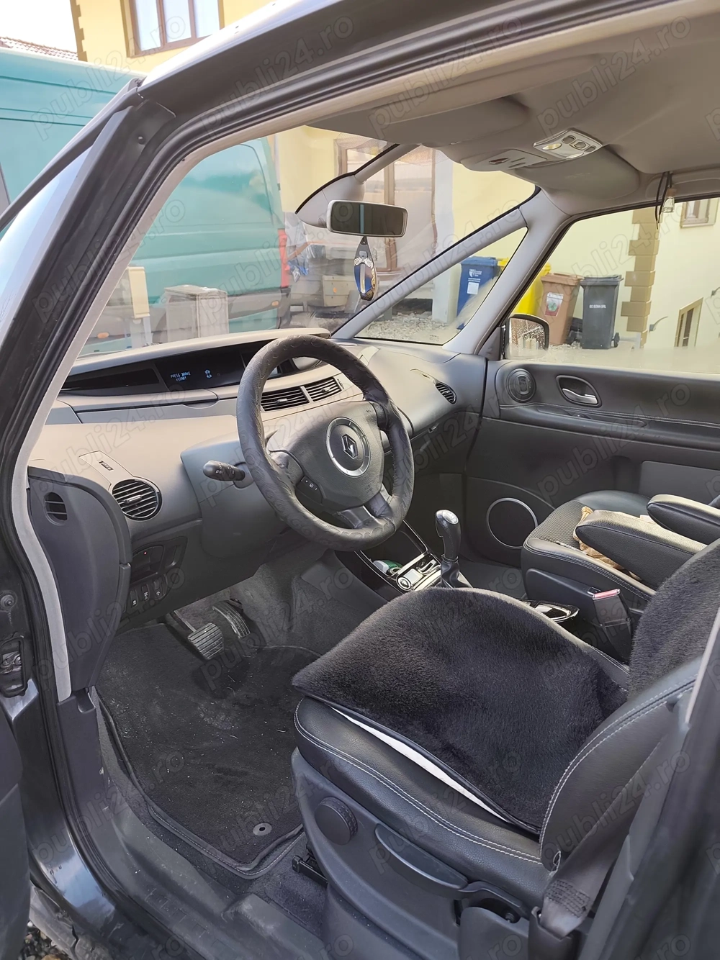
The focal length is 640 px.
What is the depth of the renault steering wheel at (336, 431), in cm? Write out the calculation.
Edges: (325, 338), (325, 547)
Physical span ≈ 36.3 cm
Apparent span = 547 - 338 = 209 px
Distance from the camera = focal length · physical span / apparent span = 640 · 36.3 / 209 = 111.2 cm
